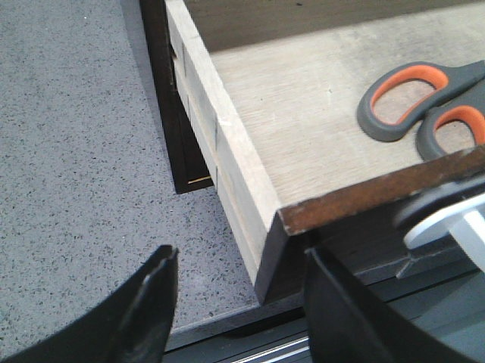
Along the camera's axes (x forward, y left, z up), how many metres is the grey-and-orange-handled scissors from the gripper's fingertips in x, in y, and in z? Make each value positive if it lies on that axis's positive side of the fingertips.
Answer:
(0.108, -0.128, 0.074)
